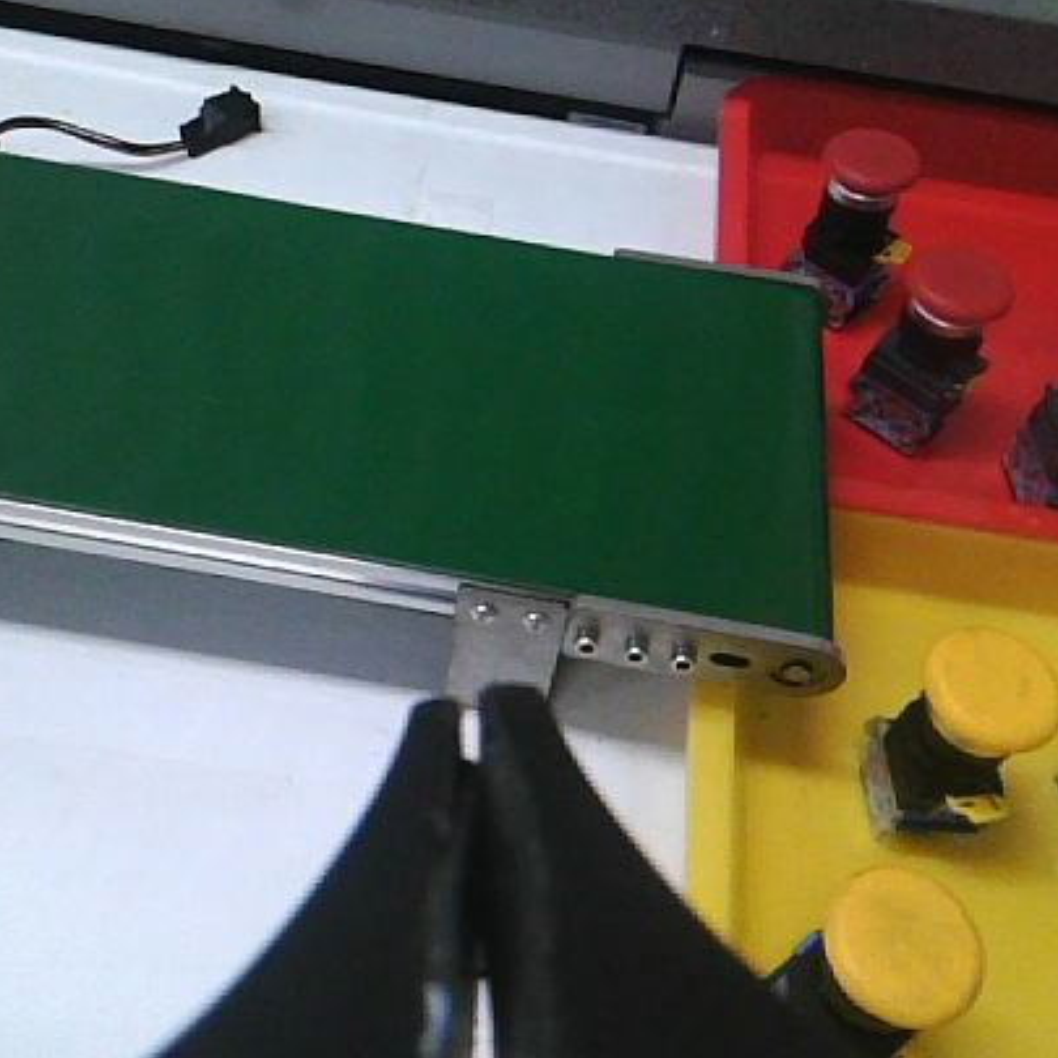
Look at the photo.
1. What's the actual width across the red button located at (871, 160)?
It's about 0.035 metres across.
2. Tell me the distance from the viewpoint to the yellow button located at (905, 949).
Its depth is about 0.308 metres.
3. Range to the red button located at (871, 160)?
About 0.501 metres from the camera.
